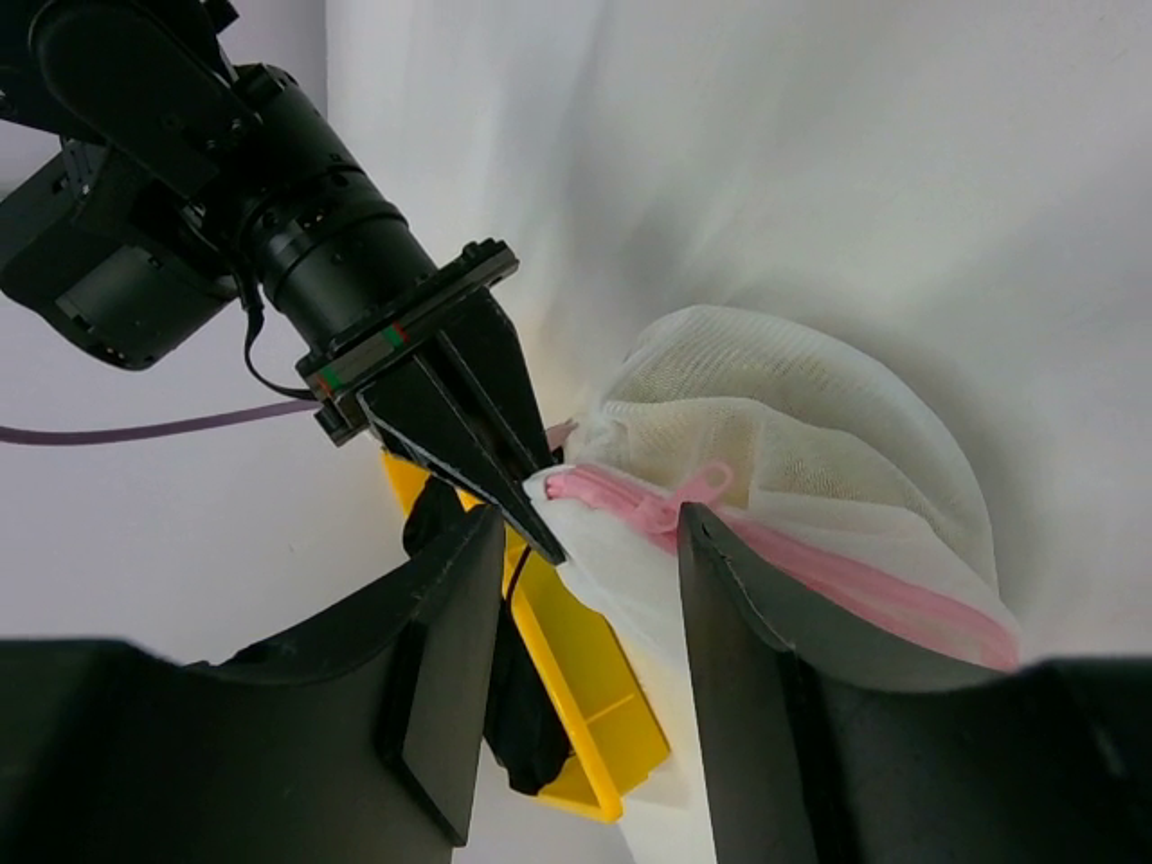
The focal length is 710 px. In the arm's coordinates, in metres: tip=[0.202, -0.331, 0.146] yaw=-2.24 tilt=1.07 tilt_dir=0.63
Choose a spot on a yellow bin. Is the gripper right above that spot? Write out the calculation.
Yellow bin: at (618, 738)
Spot straight below the gripper: (981, 368)
Offset right in the picture: about -0.121 m
Offset up in the picture: about -0.334 m
Picture right, in the arm's axes = (cos(yaw), sin(yaw)) = (cos(-2.24), sin(-2.24)) = (-0.620, -0.784)
Picture up, in the arm's axes = (-sin(yaw), cos(yaw)) = (0.784, -0.620)
Move = offset right * picture right + offset up * picture up = -0.121 * (-0.620, -0.784) + (-0.334) * (0.784, -0.620) = (-0.187, 0.302) m
Goal = tip + move = (0.202, -0.331) + (-0.187, 0.302) = (0.015, -0.029) m
Length of the move = sqrt((-0.187)^2 + 0.302^2) = 0.355 m
Lined up (within 0.02 m)? 0.355 >= 0.02, so no
